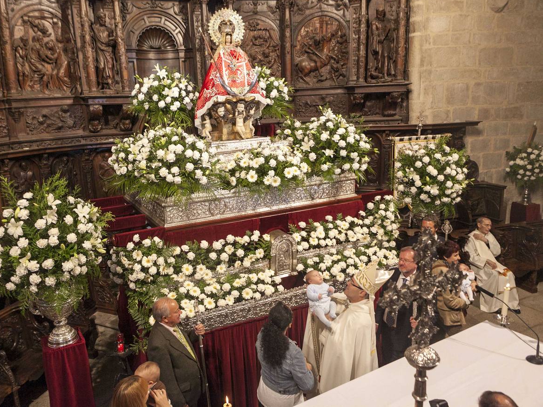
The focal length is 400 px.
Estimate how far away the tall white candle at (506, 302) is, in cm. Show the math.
Edge pixels: (508, 283), (503, 318)
True size ≈ 31.9 cm
Size in pixels = sqrt((508 - 503)^2 + (318 - 283)^2) = 35 px
Distance = focal length * true size / size in pixels = 400 * 31.9 / 35 = 364.6 cm
